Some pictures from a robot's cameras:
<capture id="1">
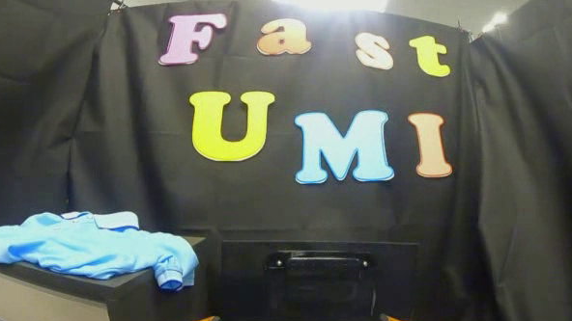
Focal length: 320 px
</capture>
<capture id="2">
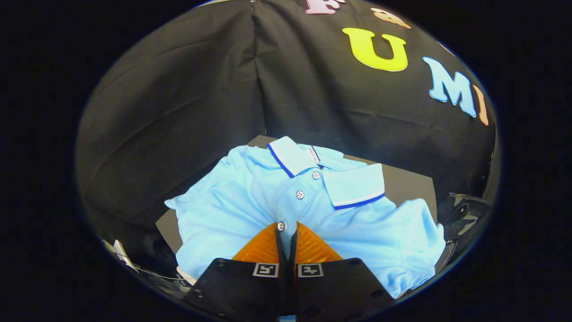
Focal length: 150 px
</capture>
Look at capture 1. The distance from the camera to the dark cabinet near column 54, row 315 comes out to 24.0 centimetres.
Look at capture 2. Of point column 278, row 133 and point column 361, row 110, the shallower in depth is point column 361, row 110.
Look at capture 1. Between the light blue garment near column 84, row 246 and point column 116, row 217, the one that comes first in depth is the light blue garment near column 84, row 246.
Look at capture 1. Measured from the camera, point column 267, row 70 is 124.5 centimetres away.
